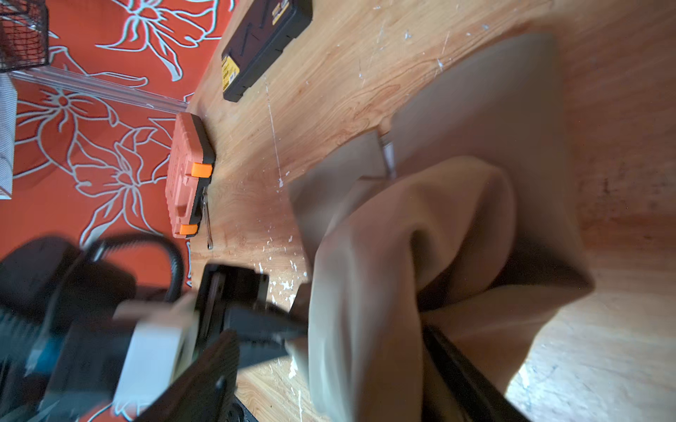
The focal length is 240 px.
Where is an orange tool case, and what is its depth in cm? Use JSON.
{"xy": [193, 155], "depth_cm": 53.0}
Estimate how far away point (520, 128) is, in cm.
13.8
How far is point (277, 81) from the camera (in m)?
0.360
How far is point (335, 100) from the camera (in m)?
0.263
